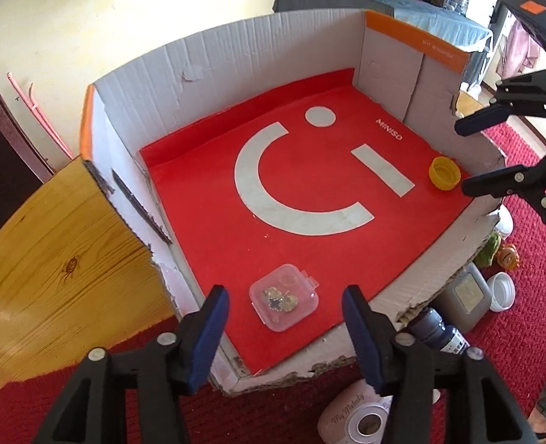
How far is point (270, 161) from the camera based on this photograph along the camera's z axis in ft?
0.735

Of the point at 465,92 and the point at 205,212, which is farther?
the point at 465,92

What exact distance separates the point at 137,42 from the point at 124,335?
45.30 inches

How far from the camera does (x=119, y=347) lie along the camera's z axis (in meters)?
0.150

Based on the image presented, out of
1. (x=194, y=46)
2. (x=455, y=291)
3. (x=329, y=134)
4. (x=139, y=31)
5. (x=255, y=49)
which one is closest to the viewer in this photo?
(x=455, y=291)

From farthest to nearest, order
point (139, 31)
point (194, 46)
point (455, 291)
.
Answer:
point (139, 31), point (194, 46), point (455, 291)

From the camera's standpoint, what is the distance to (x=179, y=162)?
0.227 m

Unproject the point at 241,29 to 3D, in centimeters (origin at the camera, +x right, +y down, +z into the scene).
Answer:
(-2.9, -16.8, 17.4)

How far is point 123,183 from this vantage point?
0.128 metres

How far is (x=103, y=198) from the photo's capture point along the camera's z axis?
0.738ft

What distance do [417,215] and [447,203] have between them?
37 mm

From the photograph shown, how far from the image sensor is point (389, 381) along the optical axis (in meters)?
0.054

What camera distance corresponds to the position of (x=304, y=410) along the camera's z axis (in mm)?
127

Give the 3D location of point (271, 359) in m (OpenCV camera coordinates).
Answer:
(-0.001, 0.084, 0.139)

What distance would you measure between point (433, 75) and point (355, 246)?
0.622ft

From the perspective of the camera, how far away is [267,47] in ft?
0.651

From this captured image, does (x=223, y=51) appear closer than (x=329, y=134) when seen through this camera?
Yes

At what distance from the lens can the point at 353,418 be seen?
0.341 feet

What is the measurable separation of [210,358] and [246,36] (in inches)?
9.32

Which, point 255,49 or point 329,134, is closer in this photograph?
point 255,49

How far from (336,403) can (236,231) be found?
0.138 m

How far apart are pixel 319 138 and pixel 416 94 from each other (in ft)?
0.400

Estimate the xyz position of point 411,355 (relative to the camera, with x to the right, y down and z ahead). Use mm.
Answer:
(40, 39, 59)
